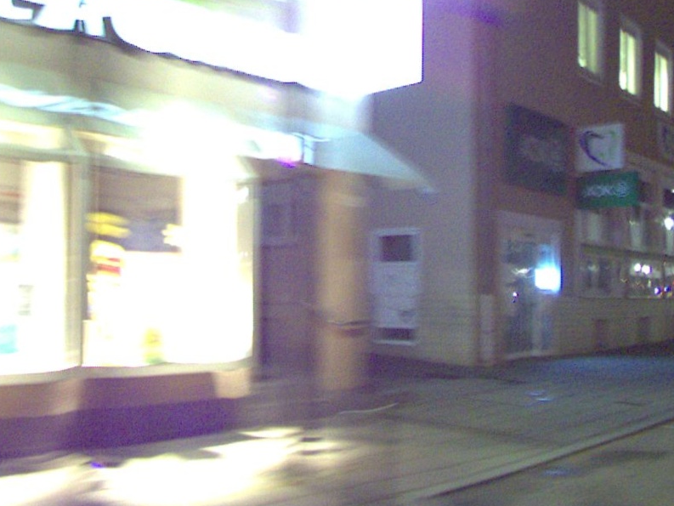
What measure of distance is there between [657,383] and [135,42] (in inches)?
477

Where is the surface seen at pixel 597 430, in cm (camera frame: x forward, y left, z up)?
(918, -258, -175)

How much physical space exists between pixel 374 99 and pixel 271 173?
255 inches

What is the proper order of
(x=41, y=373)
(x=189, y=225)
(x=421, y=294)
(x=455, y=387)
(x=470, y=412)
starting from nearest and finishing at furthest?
(x=41, y=373) < (x=189, y=225) < (x=470, y=412) < (x=455, y=387) < (x=421, y=294)

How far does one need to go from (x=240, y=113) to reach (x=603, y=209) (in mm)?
14357

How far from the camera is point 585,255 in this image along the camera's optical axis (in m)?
19.6

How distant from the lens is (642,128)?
74.9 ft

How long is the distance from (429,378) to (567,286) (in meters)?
6.71

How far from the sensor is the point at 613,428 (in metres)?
9.42

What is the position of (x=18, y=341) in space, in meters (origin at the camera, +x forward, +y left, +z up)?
(6.54, 2.60, -0.69)

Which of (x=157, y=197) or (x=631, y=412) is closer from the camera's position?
(x=631, y=412)

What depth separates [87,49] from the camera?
281 centimetres

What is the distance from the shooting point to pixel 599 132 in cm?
1906

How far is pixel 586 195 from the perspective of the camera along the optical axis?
19.2 m

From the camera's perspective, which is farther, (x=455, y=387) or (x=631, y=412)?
(x=455, y=387)

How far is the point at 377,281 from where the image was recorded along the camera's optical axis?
16.6m

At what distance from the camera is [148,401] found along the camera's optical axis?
7578 millimetres

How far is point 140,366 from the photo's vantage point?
7159 millimetres

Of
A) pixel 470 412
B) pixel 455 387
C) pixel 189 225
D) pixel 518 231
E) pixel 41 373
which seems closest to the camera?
pixel 41 373

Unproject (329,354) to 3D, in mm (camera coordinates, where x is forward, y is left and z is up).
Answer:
(9805, 117, -1116)

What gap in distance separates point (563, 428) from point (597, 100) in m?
12.7

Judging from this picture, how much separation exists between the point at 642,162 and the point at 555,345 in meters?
6.86

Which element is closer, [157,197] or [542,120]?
[157,197]
